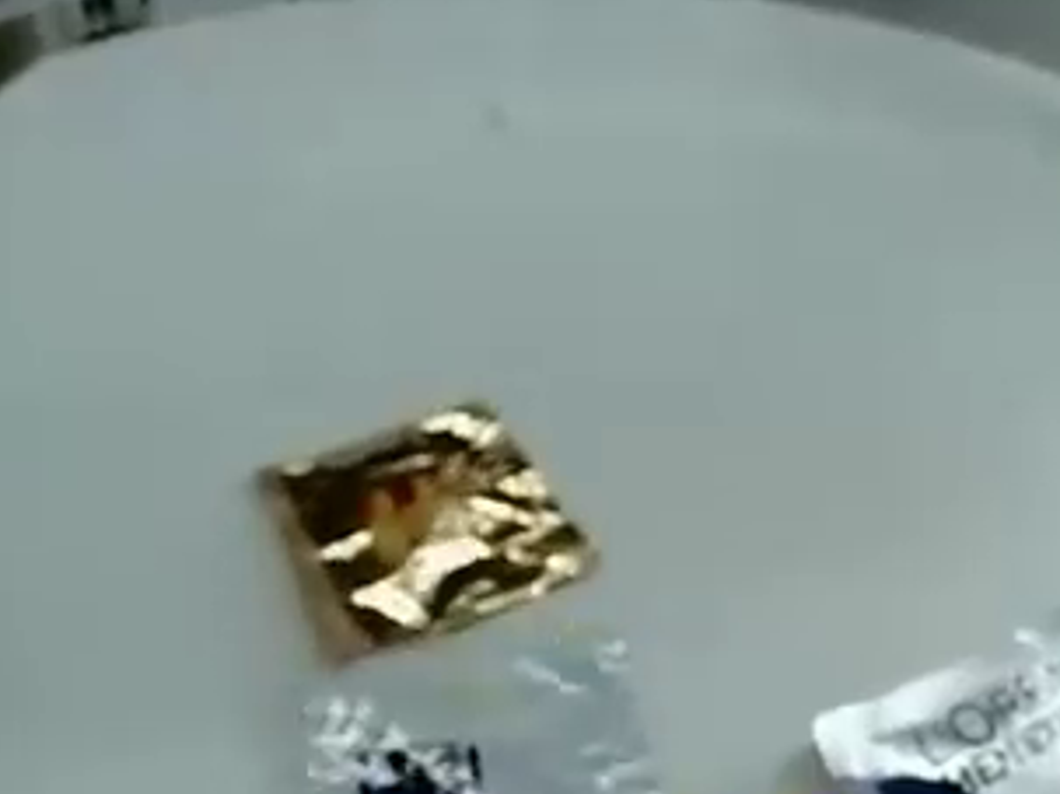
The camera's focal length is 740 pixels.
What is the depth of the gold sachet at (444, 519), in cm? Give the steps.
Actual size ~ 6.2 cm
Edge pixels: (299, 571), (547, 484)
Size in pixels = sqrt((547 - 299)**2 + (571 - 484)**2) = 263 px
Distance from the camera = focal length * actual size / size in pixels = 740 * 6.2 / 263 = 17.4 cm
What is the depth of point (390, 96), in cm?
39.6
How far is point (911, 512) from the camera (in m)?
0.170
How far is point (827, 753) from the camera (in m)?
0.126
